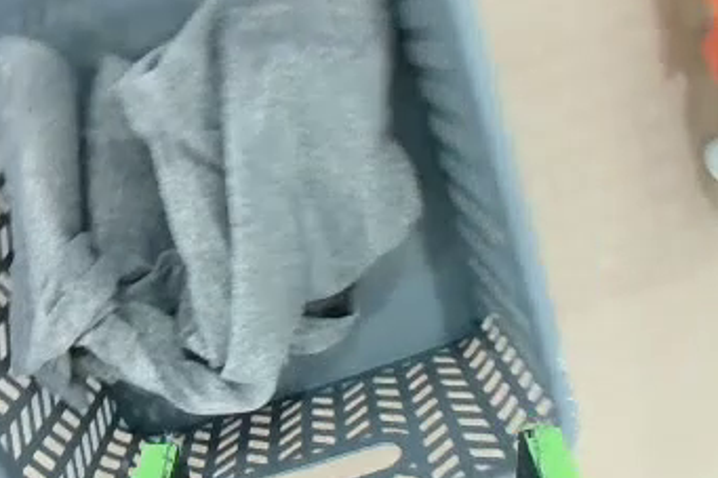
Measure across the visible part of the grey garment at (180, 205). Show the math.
Physical span ~ 17.4 cm
Endpoints: (14, 225), (413, 178)
Apparent span = sqrt((413 - 14)**2 + (225 - 178)**2) = 402 px
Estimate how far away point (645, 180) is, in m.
0.373
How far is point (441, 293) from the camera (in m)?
0.383
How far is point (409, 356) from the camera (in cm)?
39.2
